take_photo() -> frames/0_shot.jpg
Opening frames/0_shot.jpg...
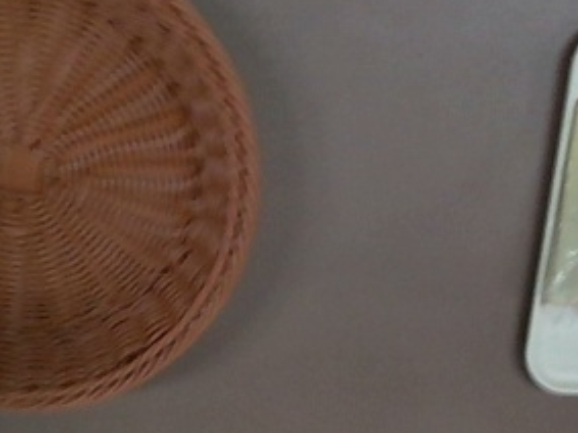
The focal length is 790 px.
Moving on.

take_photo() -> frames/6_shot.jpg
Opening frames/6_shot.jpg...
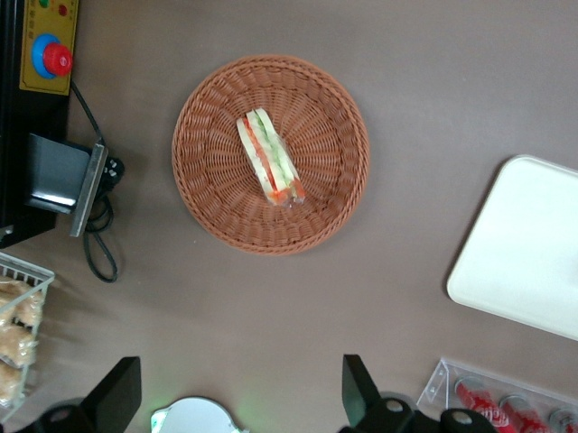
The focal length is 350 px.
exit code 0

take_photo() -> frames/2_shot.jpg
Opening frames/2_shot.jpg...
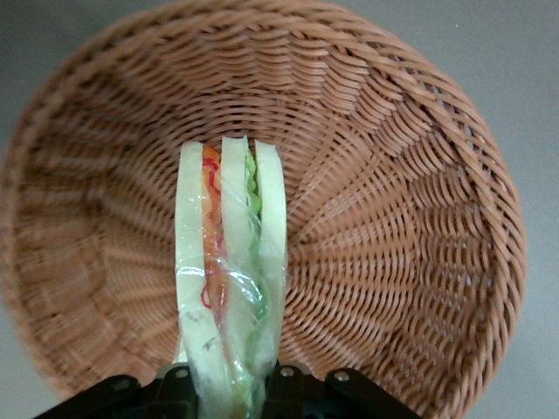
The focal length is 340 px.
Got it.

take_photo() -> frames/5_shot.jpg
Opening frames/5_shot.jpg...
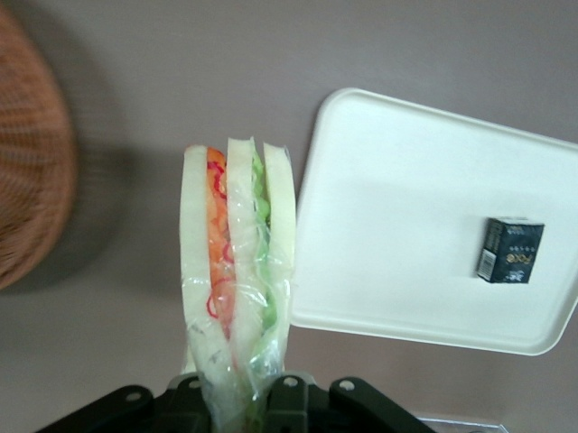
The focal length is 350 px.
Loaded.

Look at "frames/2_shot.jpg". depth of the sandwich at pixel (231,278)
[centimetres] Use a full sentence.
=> From the lens, the sandwich at pixel (231,278) is about 12.7 centimetres away.
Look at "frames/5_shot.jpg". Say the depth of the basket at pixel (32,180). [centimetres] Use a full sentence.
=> The basket at pixel (32,180) is at a depth of 32.5 centimetres.
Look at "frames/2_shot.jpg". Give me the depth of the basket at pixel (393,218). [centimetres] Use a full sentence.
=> The camera sees the basket at pixel (393,218) at a depth of 20.9 centimetres.
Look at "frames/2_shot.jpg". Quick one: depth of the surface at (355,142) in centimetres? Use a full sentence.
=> Looking through the camera, the surface at (355,142) is about 20.0 centimetres away.
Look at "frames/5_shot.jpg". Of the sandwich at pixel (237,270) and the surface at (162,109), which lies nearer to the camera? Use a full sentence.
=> From the camera's viewpoint, the closer of the sandwich at pixel (237,270) and the surface at (162,109) is the sandwich at pixel (237,270).
